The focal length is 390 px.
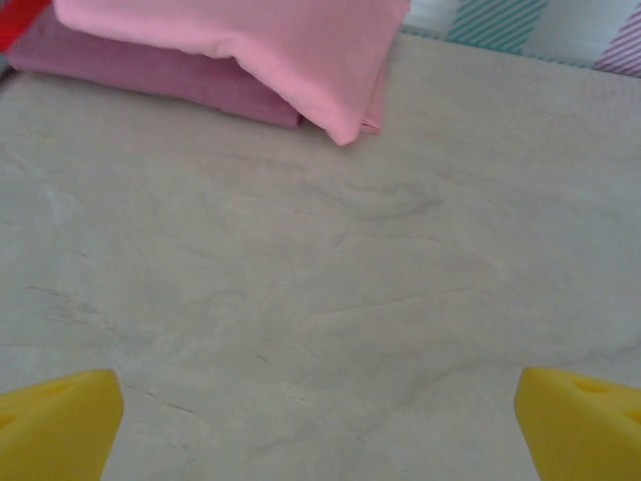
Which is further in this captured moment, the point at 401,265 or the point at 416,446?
the point at 401,265

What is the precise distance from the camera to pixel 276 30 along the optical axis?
265 mm

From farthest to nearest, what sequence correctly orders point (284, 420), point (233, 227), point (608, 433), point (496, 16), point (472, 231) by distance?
point (496, 16)
point (472, 231)
point (233, 227)
point (284, 420)
point (608, 433)

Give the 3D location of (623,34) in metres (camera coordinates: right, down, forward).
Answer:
(0.332, -0.223, 0.420)

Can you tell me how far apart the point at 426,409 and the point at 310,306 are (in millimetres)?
78

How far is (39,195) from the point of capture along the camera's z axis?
0.778 ft

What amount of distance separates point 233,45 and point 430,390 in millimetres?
236

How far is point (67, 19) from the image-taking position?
258 mm

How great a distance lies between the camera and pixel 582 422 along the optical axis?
72 millimetres

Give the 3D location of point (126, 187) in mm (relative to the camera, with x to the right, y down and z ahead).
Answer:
(-120, -34, 250)

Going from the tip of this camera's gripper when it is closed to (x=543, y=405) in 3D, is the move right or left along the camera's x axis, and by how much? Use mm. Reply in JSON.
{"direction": "right", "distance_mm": 48}

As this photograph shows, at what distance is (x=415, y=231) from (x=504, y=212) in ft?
0.242

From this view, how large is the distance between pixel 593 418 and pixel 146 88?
0.310 metres

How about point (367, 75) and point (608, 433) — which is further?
point (367, 75)

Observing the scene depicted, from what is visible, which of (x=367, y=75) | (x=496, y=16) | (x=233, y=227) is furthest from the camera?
(x=496, y=16)

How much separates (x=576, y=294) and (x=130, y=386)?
0.860ft

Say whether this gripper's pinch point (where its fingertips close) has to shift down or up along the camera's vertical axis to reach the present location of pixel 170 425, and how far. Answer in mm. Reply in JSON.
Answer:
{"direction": "down", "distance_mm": 47}

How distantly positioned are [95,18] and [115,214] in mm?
133

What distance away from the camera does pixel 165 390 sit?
18.4 cm

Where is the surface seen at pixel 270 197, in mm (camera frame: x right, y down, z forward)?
(-29, -29, 260)

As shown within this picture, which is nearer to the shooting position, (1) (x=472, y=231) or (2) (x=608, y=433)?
(2) (x=608, y=433)

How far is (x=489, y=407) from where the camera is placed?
19.8cm

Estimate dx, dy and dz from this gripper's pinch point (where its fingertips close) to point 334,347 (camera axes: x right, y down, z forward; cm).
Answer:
(0.9, 2.0, 11.4)

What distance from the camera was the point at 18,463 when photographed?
0.064 metres

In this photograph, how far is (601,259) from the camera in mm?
267

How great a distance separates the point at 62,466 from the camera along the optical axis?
7.4cm

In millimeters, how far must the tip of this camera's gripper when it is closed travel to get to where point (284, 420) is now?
103
